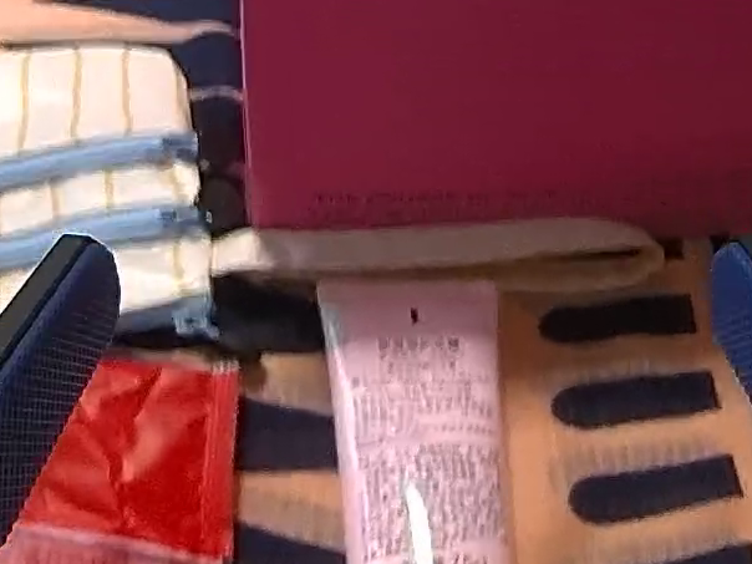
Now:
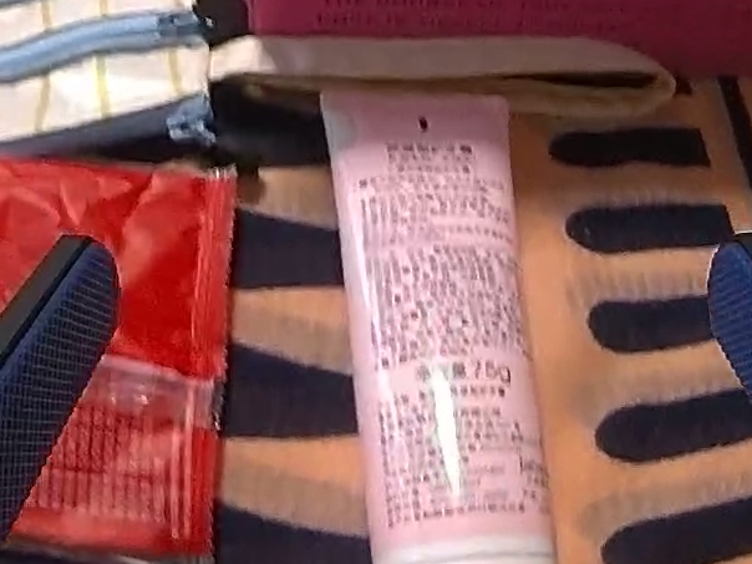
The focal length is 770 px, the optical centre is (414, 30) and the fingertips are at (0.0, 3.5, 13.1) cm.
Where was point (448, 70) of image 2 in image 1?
[439, 259]
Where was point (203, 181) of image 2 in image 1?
[208, 374]
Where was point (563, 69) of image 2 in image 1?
[552, 251]
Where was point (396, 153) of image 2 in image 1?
[387, 351]
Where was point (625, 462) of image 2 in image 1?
out of view
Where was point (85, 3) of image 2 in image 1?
[91, 190]
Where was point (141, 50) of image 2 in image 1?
[146, 241]
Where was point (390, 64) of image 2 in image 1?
[383, 255]
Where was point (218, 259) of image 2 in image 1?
[224, 449]
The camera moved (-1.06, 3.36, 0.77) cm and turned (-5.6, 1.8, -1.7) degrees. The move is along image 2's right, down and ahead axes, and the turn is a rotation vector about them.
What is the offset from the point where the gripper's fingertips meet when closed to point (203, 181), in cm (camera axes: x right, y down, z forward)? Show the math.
Match in image 1: (208, 374)
Lens distortion: too large to triangulate
Depth by eye ≈ 18.1 cm
Right of the camera ≈ -5.2 cm
Down from the camera ≈ 3.7 cm
From the fingertips = (right, down, depth) - fingertips = (-5.2, 3.7, 18.1) - (0.0, 3.5, 13.1) = (-5.2, 0.2, 5.0) cm
Between the fingers? no
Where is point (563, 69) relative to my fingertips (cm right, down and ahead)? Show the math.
Match in image 1: (552, 251)
Lens distortion: too large to triangulate
Depth by eye ≈ 21.7 cm
Right of the camera = (x - centre x) * depth / focal length = (563 - 414) * 21.7 / 770 = 4.2 cm
Down from the camera = (y - centre y) * depth / focal length = (69 - 30) * 21.7 / 770 = 1.1 cm
From the fingertips = (right, down, depth) - fingertips = (4.2, 1.1, 21.7) - (0.0, 3.5, 13.1) = (4.2, -2.4, 8.6) cm
Between the fingers? no
